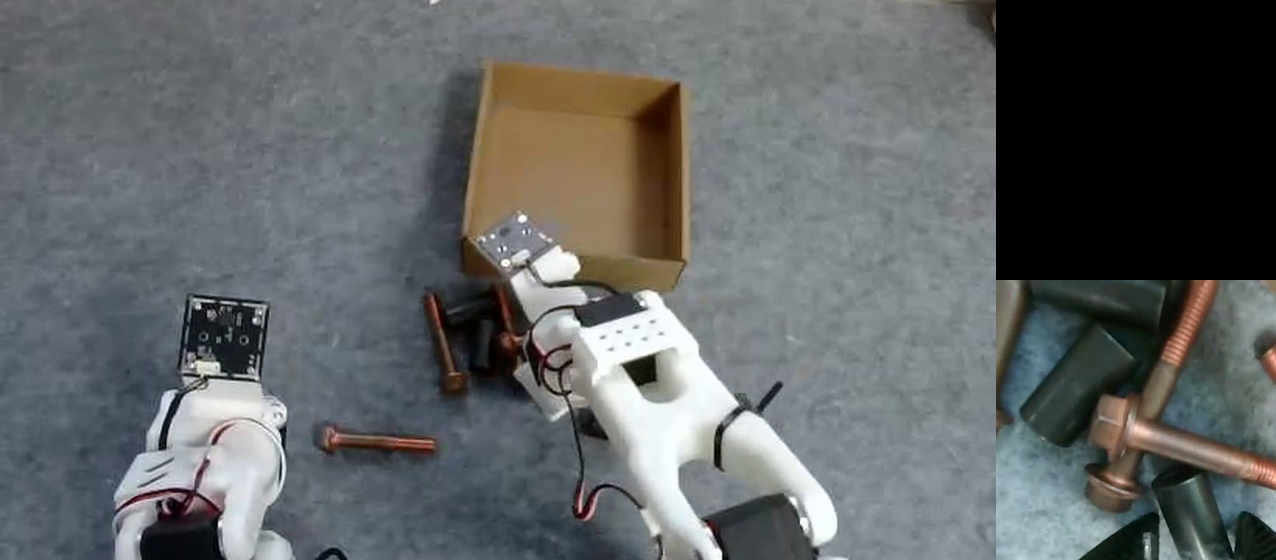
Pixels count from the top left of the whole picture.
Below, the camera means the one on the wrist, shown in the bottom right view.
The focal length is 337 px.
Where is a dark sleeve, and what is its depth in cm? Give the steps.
Pixel: (1194, 521)
Endpoints: (1170, 530), (1219, 513)
Size in the image = sqrt((1219 - 1170)^2 + (530 - 513)^2) = 52 px
Physical size ≈ 1.7 cm
Depth = focal length * physical size / size in the image = 337 * 1.7 / 52 = 11.0 cm
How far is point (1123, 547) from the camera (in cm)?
10.2
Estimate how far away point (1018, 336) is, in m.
0.100
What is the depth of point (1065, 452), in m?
0.114
